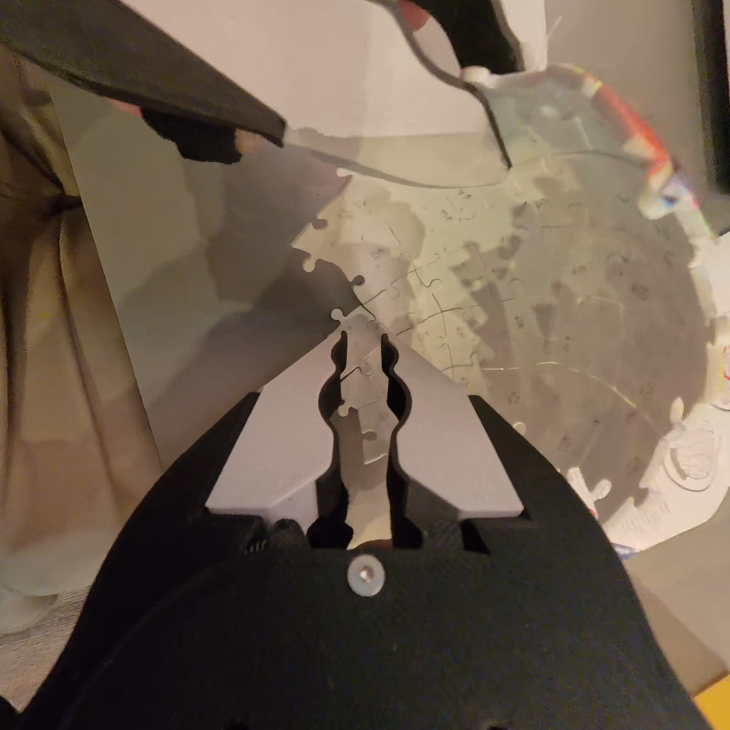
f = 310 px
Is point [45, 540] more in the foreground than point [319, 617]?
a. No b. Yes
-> a
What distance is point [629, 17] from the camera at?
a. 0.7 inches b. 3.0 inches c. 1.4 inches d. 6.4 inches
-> d
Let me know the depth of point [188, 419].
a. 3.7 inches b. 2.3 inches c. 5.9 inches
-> c
